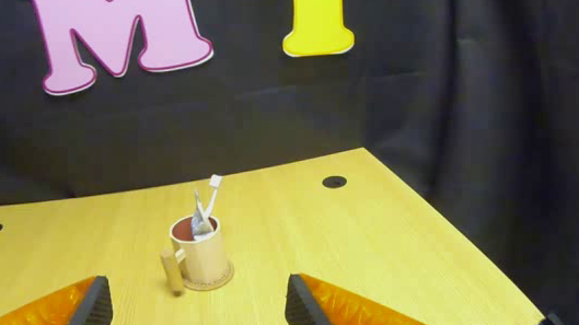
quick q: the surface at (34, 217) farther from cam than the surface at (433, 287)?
Yes
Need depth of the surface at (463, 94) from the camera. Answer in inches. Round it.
Approx. 31 inches
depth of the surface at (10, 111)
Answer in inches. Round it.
Approx. 23 inches
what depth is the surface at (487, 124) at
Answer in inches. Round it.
Approx. 30 inches
